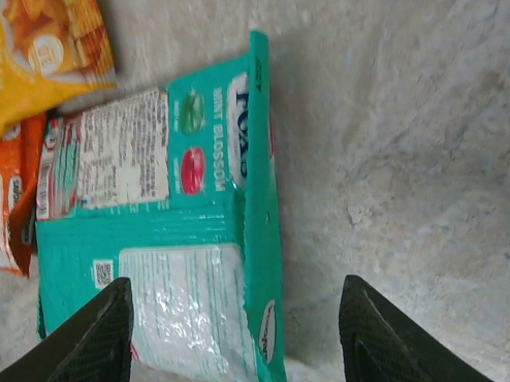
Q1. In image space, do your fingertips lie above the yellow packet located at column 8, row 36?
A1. No.

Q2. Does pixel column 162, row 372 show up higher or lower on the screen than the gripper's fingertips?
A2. In the photo, pixel column 162, row 372 appears lower than the gripper's fingertips.

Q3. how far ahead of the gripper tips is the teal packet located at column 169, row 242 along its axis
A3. Around 5.6cm to go.

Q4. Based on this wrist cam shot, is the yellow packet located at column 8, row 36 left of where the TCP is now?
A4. yes

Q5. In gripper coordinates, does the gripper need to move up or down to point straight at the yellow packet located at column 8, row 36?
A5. You'd move up.

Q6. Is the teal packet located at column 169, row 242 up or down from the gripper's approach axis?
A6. Go down.

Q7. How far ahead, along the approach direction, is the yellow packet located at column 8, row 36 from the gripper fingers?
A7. About 14.6cm along the axis.

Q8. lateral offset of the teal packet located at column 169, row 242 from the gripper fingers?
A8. Maybe 2.6cm left.

